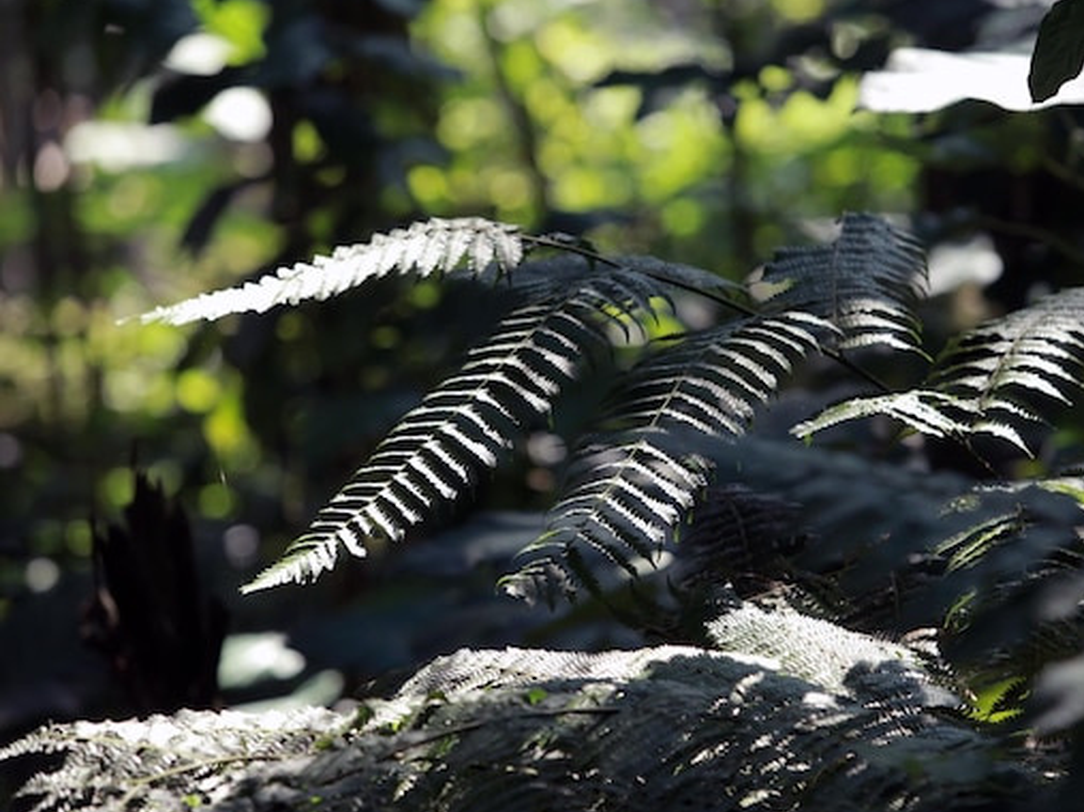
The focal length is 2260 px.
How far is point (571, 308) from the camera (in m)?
1.003
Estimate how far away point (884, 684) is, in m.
0.920
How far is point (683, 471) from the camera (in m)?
0.935
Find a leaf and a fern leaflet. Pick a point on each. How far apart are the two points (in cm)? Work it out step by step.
Leaf: at (364, 266), depth ≈ 97.2 cm
Fern leaflet: at (1020, 362), depth ≈ 100.9 cm
Gap in the image plane ≈ 29.1 cm
Depth gap = 100.9 - 97.2 = 3.7 cm
Total distance = √(gap in the image plane² + depth gap²) = √(29.1² + 3.7²) = 29.3 cm
